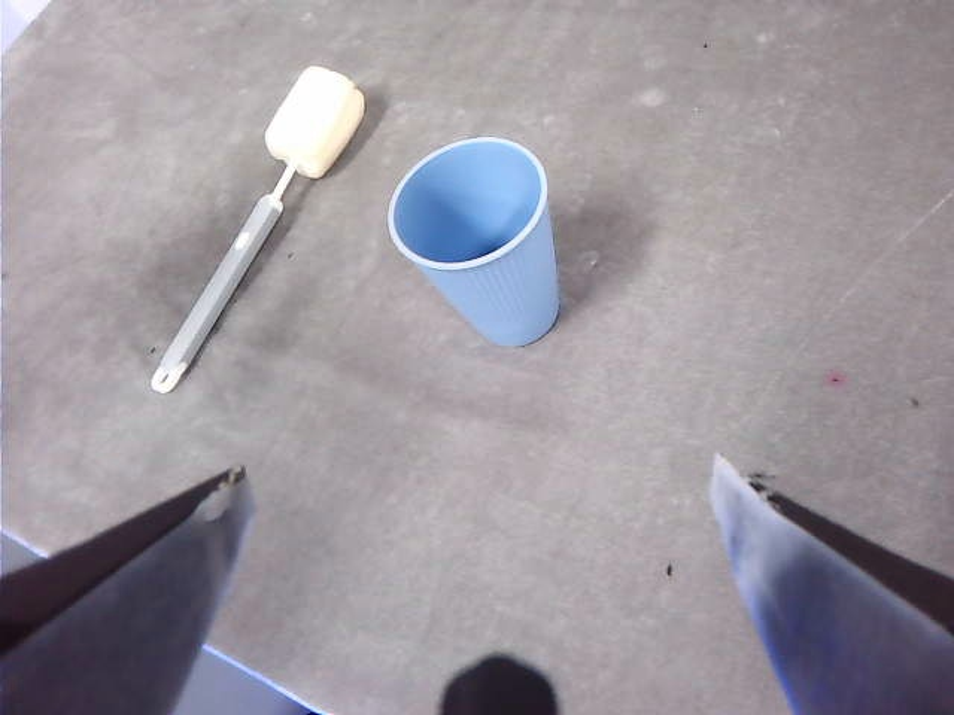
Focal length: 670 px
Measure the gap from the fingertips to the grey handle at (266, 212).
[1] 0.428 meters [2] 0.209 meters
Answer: 1
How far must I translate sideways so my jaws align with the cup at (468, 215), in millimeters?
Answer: 11 millimeters to the left
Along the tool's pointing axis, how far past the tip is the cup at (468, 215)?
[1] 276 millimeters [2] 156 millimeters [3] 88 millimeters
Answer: 1
